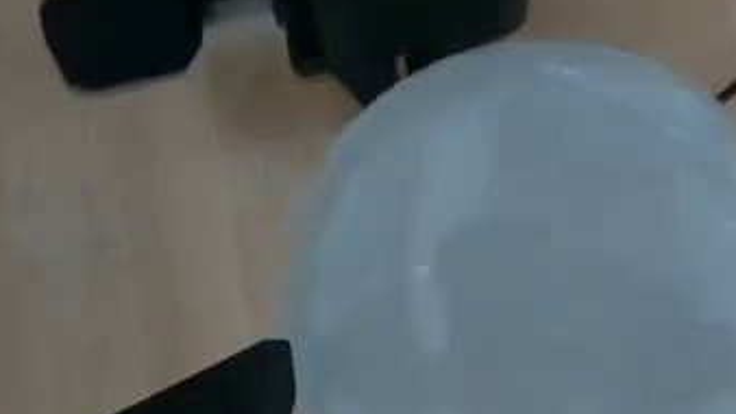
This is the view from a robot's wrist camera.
Give the end-effector-frame move to the lightbulb at pixel (x=547, y=279), all three parts. Round it. Tell me briefly. -> About 0.00 m right, 0.00 m up and 0.03 m forward.
